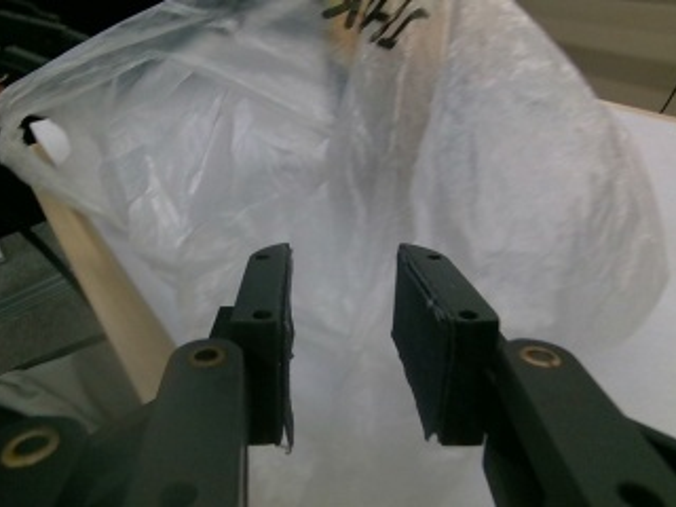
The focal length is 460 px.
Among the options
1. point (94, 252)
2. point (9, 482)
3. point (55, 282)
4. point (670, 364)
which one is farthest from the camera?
point (55, 282)

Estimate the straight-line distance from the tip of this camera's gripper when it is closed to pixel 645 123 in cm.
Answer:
48.8

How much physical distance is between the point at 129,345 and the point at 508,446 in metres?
0.251

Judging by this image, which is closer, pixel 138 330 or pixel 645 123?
pixel 138 330

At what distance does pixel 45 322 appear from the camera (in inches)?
46.74

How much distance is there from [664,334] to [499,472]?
24.4 centimetres

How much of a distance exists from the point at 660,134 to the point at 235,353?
51.4 centimetres

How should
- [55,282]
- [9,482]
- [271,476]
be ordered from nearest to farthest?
[9,482]
[271,476]
[55,282]

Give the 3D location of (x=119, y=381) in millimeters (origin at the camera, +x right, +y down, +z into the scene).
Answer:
(-166, 97, 337)

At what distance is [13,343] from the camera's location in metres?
1.133

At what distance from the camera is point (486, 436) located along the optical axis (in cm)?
7.7

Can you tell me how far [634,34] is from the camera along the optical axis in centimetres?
137.2

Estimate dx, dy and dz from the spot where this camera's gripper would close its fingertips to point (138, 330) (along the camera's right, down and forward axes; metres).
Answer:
(-0.124, 0.041, 0.162)

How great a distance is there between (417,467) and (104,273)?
0.248 metres

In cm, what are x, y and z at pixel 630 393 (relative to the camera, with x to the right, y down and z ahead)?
(14.2, 6.8, 23.3)

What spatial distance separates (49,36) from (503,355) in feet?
1.376

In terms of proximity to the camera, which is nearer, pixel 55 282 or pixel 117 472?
pixel 117 472

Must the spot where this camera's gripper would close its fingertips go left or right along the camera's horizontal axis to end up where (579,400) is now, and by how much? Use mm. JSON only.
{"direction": "right", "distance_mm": 31}

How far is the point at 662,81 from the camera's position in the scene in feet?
4.502

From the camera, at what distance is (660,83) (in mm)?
1379

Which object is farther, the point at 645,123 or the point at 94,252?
the point at 645,123

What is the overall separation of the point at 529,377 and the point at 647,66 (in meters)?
1.668

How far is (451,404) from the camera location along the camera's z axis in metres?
0.078

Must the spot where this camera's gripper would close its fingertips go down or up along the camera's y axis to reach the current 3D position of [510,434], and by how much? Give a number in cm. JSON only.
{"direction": "down", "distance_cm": 1.9}

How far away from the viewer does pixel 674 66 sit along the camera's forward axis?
1340mm

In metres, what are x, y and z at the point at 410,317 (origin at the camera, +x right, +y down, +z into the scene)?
(0.014, 0.013, 0.093)

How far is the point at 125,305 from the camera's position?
0.959 feet
